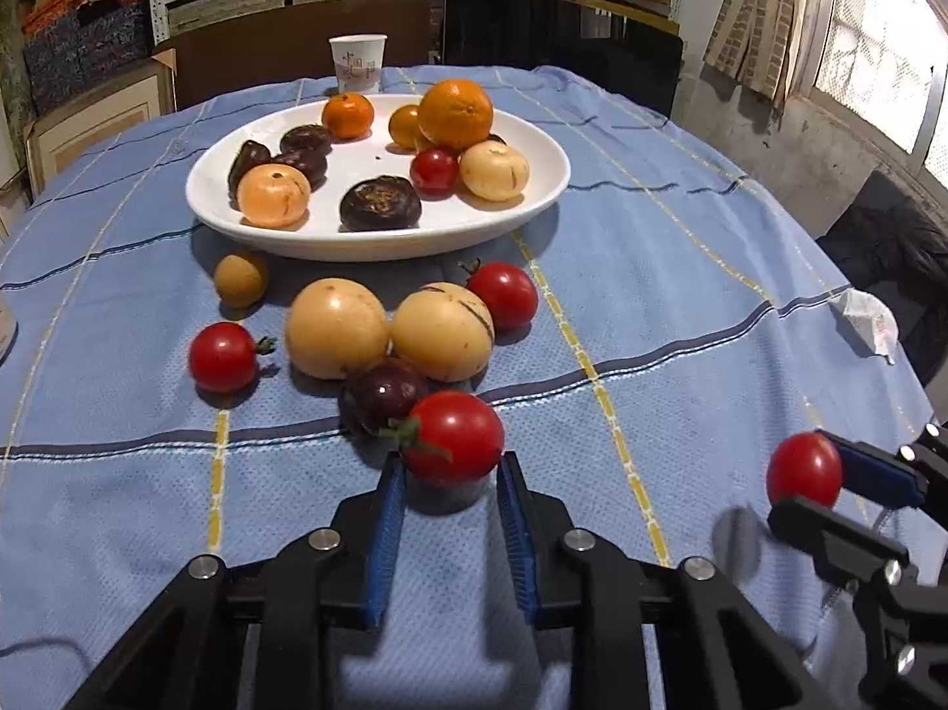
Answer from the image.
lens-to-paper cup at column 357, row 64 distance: 0.377 meters
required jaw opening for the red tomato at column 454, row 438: 0.026 meters
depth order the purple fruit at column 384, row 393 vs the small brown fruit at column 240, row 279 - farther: the small brown fruit
